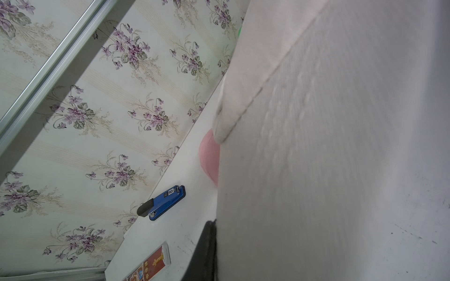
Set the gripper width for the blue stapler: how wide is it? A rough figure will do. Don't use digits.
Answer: Fifty-eight millimetres.
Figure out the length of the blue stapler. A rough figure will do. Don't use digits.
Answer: One hundred fifty-two millimetres.
